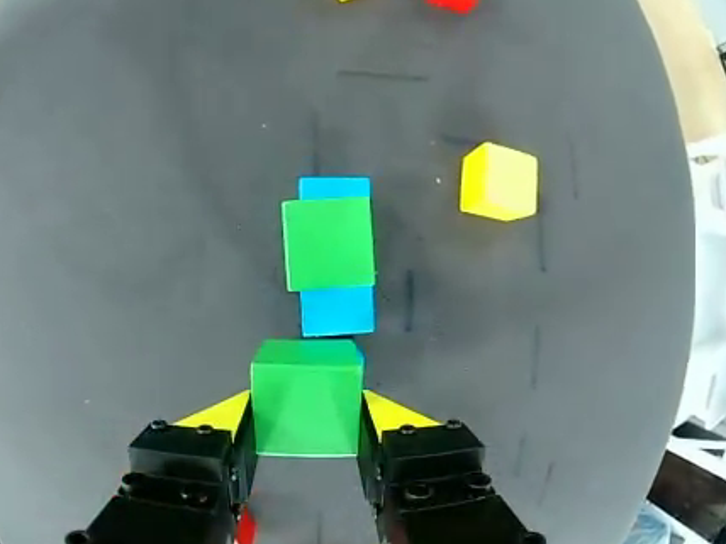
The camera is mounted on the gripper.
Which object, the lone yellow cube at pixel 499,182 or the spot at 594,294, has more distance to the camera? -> The spot at 594,294.
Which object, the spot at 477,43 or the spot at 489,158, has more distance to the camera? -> The spot at 477,43.
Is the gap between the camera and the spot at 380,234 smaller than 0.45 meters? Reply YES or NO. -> YES.
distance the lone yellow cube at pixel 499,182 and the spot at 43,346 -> 0.274 meters.
